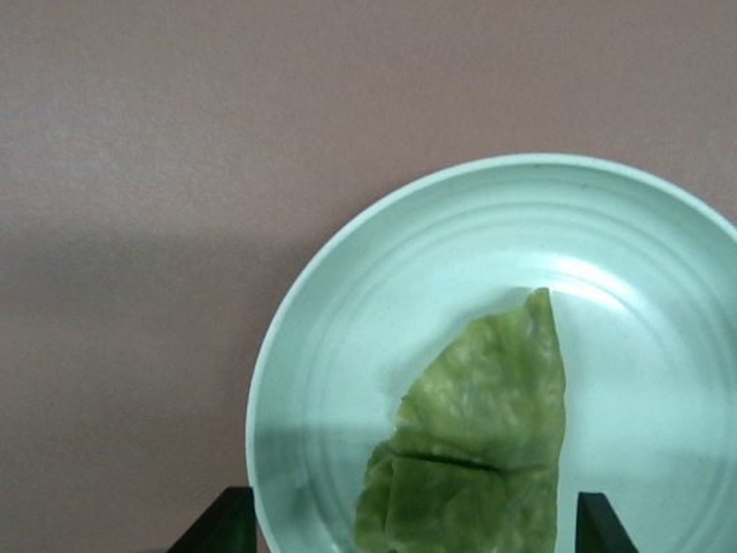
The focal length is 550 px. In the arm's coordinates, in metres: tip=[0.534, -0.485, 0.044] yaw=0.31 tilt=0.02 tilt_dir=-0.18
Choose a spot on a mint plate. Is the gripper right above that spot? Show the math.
Mint plate: at (701, 391)
Where the gripper would land: (420, 480)
Offset right in the picture ≈ 0.105 m
Offset up in the picture ≈ 0.025 m
Picture right, in the arm's axes = (cos(yaw), sin(yaw)) = (cos(0.31), sin(0.31)) = (0.952, 0.305)
Picture up, in the arm's axes = (-sin(yaw), cos(yaw)) = (-0.305, 0.952)
Move = offset right × picture right + offset up × picture up = 0.105 × (0.952, 0.305) + 0.025 × (-0.305, 0.952) = (0.092, 0.056) m
New position = tip + move = (0.534, -0.485) + (0.092, 0.056) = (0.626, -0.429) m
Length of the move = √(0.092² + 0.056²) = 0.108 m
Lined up (within 0.02 m)? 0.108 ≥ 0.02, so no
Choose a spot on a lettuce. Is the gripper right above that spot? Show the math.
Lettuce: at (475, 466)
Where the gripper would land: (420, 480)
Offset right in the picture ≈ 0.020 m
Offset up in the picture ≈ 0.002 m
Picture right, in the arm's axes = (cos(yaw), sin(yaw)) = (cos(0.31), sin(0.31)) = (0.952, 0.305)
Picture up, in the arm's axes = (-sin(yaw), cos(yaw)) = (-0.305, 0.952)
Move = offset right × picture right + offset up × picture up = 0.020 × (0.952, 0.305) + 0.002 × (-0.305, 0.952) = (0.018, 0.008) m
New position = tip + move = (0.534, -0.485) + (0.018, 0.008) = (0.552, -0.477) m
Length of the move = √(0.018² + 0.008²) = 0.01970 m
Lined up (within 0.02 m)? 0.01970 < 0.02, so yes
